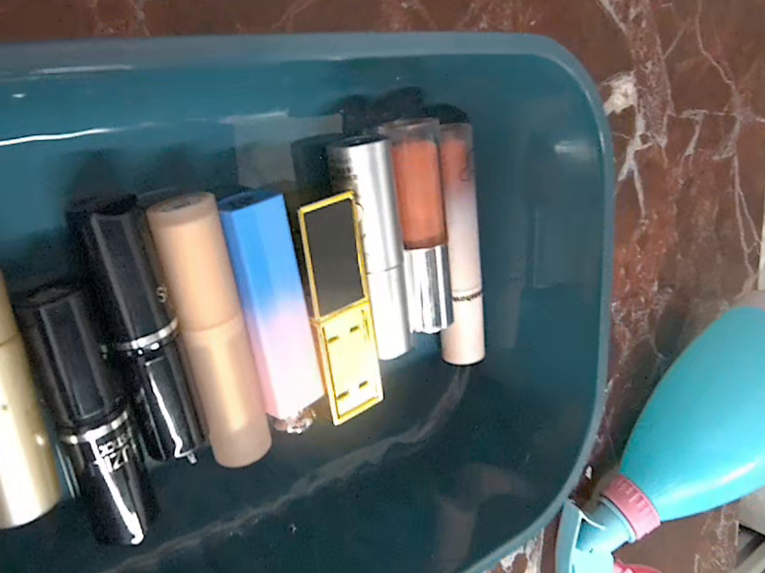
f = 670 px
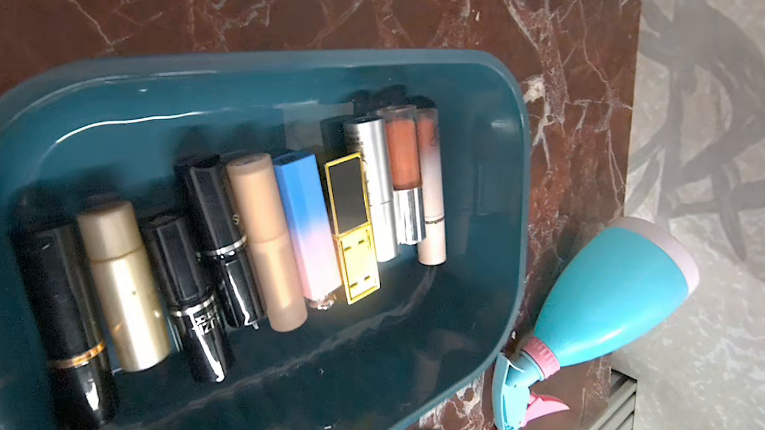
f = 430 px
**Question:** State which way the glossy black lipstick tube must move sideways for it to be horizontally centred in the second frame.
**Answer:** right

